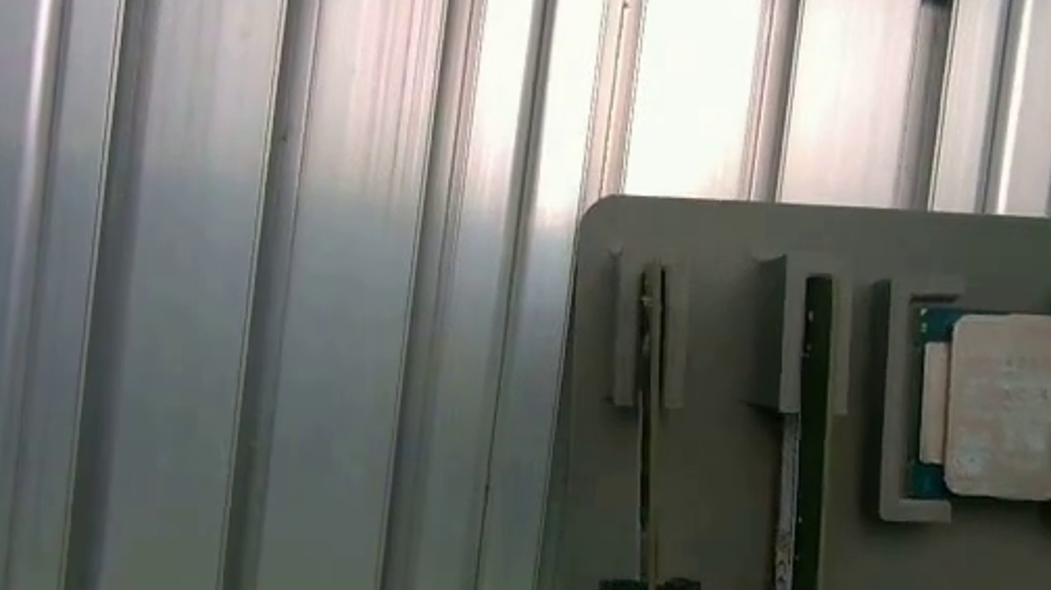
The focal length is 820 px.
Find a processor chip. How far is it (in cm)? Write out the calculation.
Pixel: (1031, 392)
Endpoints: (1024, 499), (1038, 316)
Apparent size = sqrt((1038 - 1024)^2 + (499 - 316)^2) = 184 px
Actual size: about 4.3 cm
Depth = focal length * actual size / apparent size = 820 * 4.3 / 184 = 19.2 cm
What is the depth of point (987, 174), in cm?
21.3
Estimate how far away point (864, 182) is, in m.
0.21
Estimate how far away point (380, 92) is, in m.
0.21
